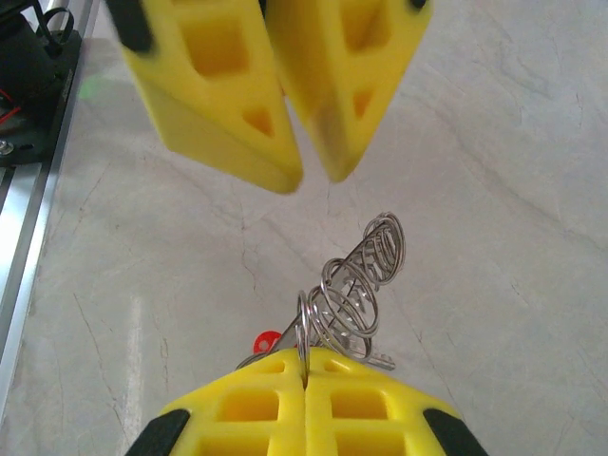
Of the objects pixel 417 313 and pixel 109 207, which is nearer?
pixel 417 313

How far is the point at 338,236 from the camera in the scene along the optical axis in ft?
0.923

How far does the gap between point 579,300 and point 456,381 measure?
109mm

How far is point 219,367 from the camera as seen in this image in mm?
230

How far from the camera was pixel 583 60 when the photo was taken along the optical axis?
0.400m

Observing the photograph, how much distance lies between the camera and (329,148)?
8.9 cm

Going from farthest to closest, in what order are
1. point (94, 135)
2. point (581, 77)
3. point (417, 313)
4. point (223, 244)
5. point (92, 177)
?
point (581, 77) → point (94, 135) → point (92, 177) → point (223, 244) → point (417, 313)

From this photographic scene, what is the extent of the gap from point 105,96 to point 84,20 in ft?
0.519

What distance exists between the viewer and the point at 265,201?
299 millimetres

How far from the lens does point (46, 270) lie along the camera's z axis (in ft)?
0.876

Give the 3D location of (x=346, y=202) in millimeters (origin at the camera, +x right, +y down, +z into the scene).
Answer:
(37, -21, 298)

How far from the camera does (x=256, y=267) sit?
0.877ft

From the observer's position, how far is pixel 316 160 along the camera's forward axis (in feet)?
1.060

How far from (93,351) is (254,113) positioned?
22.8 centimetres

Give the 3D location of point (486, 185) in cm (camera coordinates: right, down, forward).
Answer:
(15.5, -3.6, 30.7)

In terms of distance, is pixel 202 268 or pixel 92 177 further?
pixel 92 177

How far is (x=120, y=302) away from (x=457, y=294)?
23.1 cm
